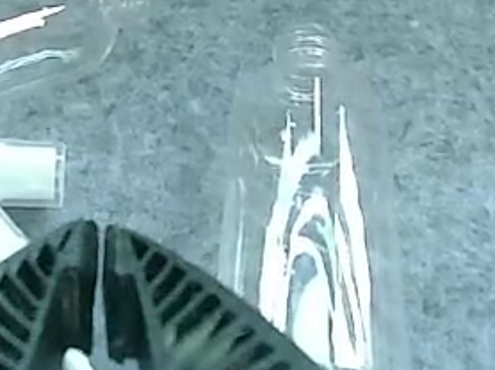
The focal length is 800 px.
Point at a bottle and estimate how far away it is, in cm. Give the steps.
Position in the image: (308, 246)
Opposite edges: (220, 250), (392, 230)
Size in the image = √((392 − 220)² + (250 − 230)²) = 173 px
Physical size ≈ 4.7 cm
Depth = focal length × physical size ÷ size in the image = 800 × 4.7 ÷ 173 = 21.7 cm
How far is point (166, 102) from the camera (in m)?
0.24
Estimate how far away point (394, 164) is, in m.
0.23
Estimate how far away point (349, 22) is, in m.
0.27
